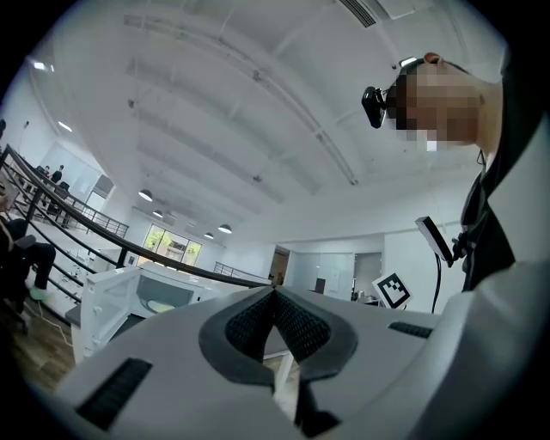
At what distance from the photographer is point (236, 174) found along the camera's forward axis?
3.867 m

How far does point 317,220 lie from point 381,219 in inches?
61.39

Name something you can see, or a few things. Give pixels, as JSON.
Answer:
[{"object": "microwave", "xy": [155, 297]}]

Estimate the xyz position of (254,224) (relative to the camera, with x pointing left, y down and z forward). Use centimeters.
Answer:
(87.1, 16.8, 569.7)

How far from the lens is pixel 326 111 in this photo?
1.676 meters

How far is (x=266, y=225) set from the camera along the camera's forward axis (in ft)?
16.413

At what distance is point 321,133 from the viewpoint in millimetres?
1995

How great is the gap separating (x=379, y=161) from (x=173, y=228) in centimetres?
884.7

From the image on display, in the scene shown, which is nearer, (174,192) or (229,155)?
(229,155)

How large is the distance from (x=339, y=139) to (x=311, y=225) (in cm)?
219.5

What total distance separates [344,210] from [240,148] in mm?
3098

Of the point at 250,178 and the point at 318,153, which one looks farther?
the point at 250,178

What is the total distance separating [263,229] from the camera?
5.074m

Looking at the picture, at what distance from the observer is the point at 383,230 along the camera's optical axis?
2064 mm

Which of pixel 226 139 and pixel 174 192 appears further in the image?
pixel 174 192

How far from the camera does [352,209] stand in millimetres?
2749

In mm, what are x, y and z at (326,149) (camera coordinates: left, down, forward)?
(-1009, -1408, 2255)

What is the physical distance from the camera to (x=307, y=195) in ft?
13.328
